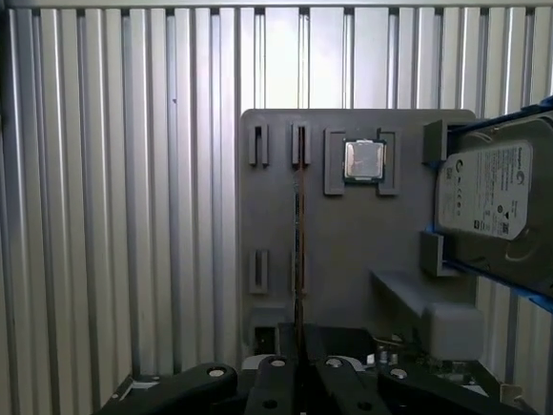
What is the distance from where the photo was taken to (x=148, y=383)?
34.0 cm

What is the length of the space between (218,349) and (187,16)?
0.30 metres

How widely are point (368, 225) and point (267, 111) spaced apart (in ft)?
0.44

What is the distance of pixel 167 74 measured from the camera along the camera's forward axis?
0.33 m

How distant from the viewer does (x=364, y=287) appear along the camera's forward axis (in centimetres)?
33.8

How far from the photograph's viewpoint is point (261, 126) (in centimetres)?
30.8

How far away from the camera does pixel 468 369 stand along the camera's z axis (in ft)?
0.87

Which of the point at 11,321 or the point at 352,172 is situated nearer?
the point at 352,172

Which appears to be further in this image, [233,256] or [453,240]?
[233,256]

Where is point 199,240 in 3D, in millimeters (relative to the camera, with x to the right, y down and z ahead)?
(-70, 30, 340)

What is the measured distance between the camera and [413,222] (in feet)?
1.10

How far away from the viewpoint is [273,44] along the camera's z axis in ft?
1.09

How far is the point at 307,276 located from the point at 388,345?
87mm

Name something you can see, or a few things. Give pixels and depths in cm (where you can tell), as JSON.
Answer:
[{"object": "grey fixture plate", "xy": [346, 244], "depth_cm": 33.5}, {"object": "ram", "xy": [298, 216]}]

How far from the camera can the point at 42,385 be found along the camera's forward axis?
347 mm

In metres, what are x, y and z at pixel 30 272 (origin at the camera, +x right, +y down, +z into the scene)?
(-0.229, 0.060, 0.341)

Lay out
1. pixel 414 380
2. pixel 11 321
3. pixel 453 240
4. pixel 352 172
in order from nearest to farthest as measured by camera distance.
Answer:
pixel 414 380 → pixel 453 240 → pixel 352 172 → pixel 11 321

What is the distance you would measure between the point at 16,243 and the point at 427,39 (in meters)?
0.41
